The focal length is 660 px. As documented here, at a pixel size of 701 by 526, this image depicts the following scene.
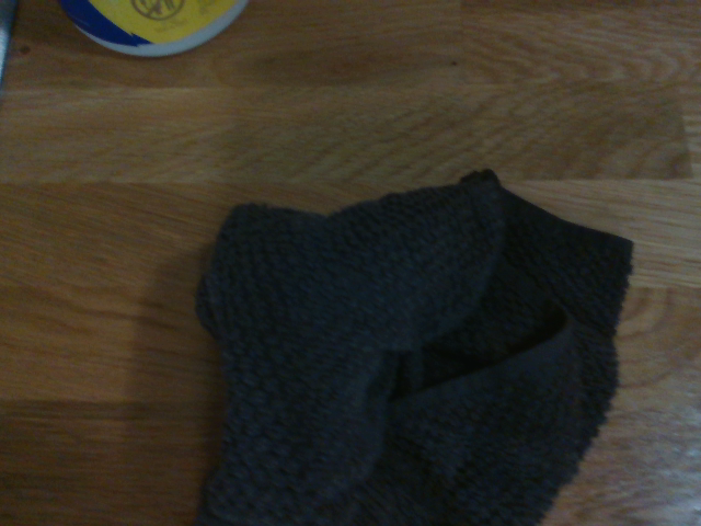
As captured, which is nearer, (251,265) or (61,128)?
(251,265)

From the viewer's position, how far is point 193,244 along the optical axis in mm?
304

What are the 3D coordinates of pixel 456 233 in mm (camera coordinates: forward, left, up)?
(239, -37, 8)

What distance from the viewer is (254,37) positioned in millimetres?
337

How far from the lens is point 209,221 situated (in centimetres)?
30.7

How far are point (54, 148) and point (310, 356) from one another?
0.190 m

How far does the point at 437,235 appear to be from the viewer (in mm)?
235

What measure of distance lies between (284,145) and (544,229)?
0.415 ft

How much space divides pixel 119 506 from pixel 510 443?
0.158m

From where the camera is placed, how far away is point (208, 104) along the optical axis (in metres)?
0.326

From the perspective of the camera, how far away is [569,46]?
0.325m

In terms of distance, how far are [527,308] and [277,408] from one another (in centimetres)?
10.9

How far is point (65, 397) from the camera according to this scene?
0.286m

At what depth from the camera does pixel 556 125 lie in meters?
0.313

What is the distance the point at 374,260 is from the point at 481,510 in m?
0.092

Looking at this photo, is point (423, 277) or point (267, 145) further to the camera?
point (267, 145)

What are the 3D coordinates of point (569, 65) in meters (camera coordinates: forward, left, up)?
(0.322, -0.104, 0.092)

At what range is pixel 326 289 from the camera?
223 mm

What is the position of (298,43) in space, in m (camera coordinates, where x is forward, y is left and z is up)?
(0.334, 0.027, 0.107)

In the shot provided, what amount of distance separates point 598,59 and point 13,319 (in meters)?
0.296

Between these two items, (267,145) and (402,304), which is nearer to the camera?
(402,304)
